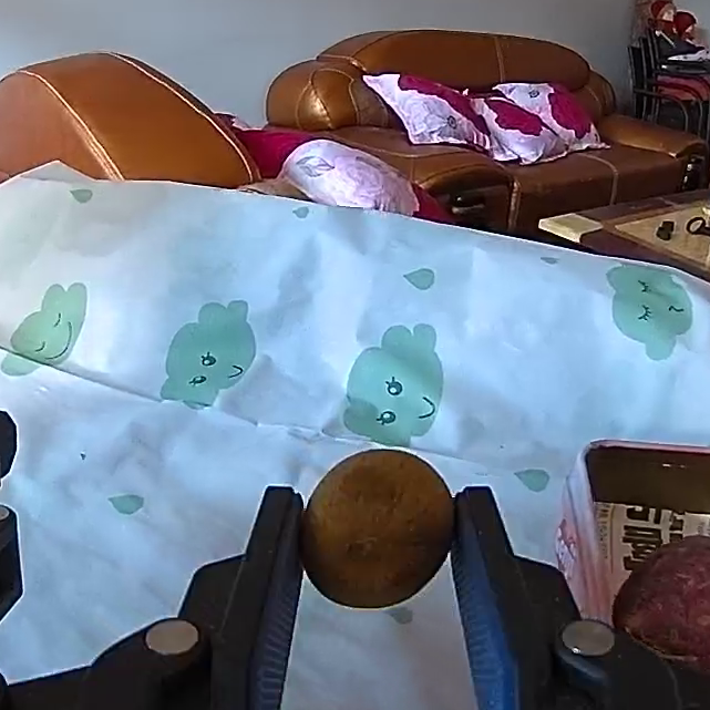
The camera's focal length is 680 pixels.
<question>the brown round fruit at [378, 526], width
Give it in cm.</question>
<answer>About 2.5 centimetres across.</answer>
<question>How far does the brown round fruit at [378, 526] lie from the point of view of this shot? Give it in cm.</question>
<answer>I'd say 10.8 centimetres.</answer>
